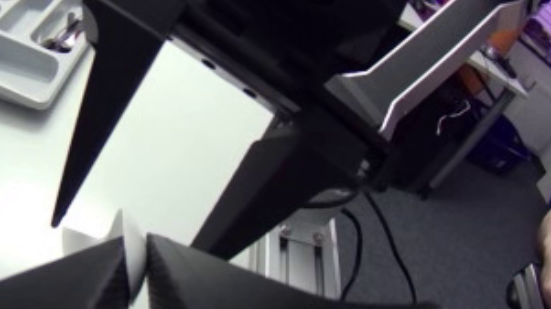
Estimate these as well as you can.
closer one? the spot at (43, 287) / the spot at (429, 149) spot at (43, 287)
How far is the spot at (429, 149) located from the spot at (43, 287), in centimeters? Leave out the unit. 192.5
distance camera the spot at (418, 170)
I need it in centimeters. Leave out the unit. 191.4
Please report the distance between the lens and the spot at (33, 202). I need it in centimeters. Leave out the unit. 33.8
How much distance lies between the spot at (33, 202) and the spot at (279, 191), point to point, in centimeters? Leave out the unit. 29.1
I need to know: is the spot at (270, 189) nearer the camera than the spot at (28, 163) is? Yes
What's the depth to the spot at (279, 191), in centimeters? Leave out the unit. 15.5
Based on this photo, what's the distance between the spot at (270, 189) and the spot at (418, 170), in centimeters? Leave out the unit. 189.4
